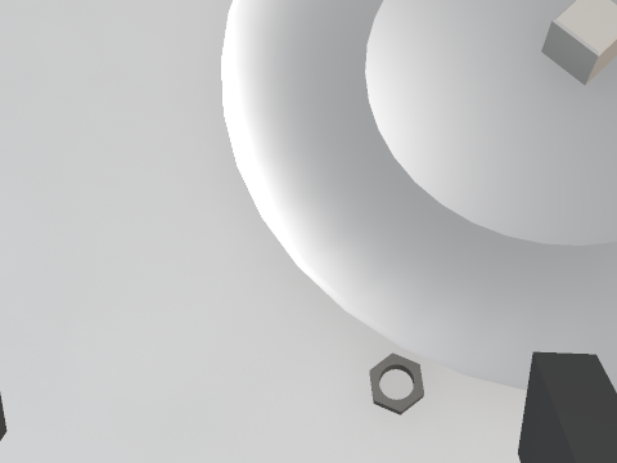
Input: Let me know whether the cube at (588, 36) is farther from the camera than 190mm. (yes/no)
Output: Yes.
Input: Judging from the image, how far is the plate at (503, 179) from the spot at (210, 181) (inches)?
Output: approx 4.1in
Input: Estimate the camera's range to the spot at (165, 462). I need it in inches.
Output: Maybe 9.7in.
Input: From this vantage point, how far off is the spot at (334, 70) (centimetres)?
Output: 28.2cm, roughly.
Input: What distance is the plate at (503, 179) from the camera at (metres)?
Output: About 0.265m from the camera.
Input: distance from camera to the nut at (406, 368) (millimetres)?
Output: The depth is 242mm.
